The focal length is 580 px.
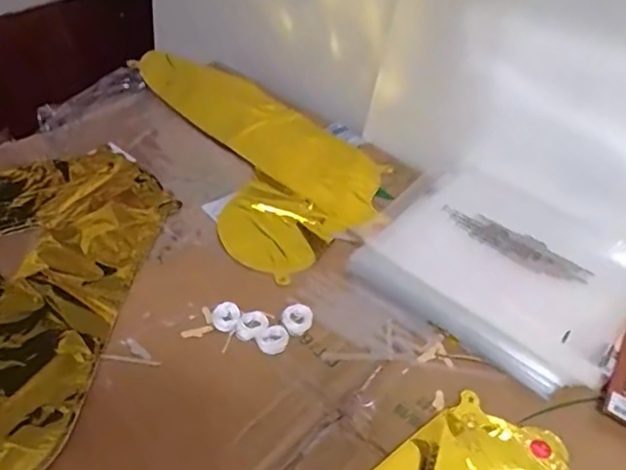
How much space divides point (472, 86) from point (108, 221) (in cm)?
41.4

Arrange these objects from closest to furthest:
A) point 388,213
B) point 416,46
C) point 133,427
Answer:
point 133,427 < point 388,213 < point 416,46

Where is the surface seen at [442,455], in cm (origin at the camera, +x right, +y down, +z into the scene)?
(9.3, 16.2, 42.2)

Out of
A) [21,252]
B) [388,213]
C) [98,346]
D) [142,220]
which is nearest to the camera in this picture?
[98,346]

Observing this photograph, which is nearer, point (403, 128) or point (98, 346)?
point (98, 346)

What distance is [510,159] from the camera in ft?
2.30

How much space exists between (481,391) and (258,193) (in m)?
0.30

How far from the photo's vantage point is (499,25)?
25.25 inches

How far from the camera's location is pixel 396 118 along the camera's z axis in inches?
28.95

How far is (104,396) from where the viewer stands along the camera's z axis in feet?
1.37

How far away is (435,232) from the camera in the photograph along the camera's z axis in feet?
1.99

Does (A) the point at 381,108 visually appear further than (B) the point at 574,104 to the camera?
Yes

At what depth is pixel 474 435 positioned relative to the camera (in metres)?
0.45

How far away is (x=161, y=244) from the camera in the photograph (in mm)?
553

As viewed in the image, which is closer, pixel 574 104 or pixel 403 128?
pixel 574 104

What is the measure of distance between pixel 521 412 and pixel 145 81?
0.59 meters

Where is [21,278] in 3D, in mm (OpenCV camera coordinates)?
(-260, 37, 483)

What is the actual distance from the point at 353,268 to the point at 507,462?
215 millimetres

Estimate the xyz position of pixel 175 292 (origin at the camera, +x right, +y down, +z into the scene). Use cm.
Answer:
(-12.3, 5.2, 50.2)

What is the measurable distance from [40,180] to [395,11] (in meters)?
0.43

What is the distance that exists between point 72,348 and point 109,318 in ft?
0.15

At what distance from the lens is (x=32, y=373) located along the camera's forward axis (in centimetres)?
42.3

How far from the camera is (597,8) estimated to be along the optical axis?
0.59 metres
